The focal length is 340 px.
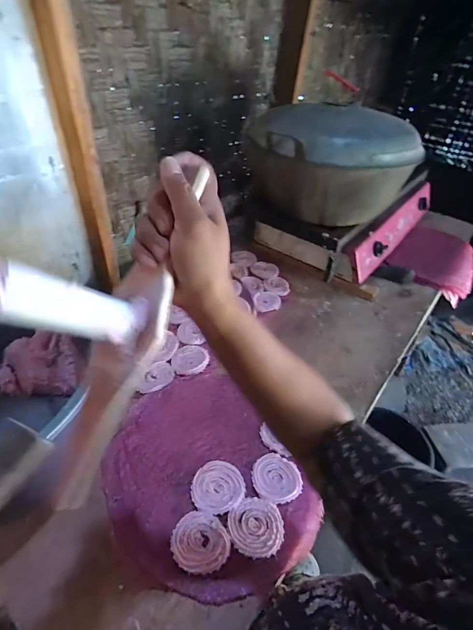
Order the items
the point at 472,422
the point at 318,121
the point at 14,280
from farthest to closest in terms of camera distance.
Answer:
the point at 472,422 → the point at 318,121 → the point at 14,280

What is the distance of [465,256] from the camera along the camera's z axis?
1064 mm

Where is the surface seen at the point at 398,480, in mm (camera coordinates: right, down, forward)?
(126, 128, 261)

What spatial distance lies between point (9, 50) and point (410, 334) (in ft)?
3.317

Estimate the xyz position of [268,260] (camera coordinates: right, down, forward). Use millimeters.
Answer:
(102, -175, 1080)

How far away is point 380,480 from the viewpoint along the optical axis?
0.271 m

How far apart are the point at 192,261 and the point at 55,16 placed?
24.13 inches

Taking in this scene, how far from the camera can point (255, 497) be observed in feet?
1.746

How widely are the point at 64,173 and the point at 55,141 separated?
68mm

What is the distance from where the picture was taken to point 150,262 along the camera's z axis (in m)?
0.269

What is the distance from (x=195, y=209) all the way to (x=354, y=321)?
0.720 metres

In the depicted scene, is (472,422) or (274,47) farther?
(472,422)

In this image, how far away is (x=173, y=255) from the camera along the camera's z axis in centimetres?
26.1

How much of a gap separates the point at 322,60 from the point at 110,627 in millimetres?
1751

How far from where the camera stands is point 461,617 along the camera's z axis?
18.1cm

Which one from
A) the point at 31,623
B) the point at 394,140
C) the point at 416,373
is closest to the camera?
the point at 31,623

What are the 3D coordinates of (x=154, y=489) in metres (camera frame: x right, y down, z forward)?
(-0.131, 0.279, 0.536)

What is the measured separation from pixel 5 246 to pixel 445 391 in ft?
6.889

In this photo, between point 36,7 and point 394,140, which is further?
point 394,140

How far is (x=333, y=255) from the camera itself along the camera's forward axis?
88.6cm

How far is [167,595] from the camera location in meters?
0.440

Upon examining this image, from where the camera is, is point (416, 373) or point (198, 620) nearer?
point (198, 620)

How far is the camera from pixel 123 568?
457mm
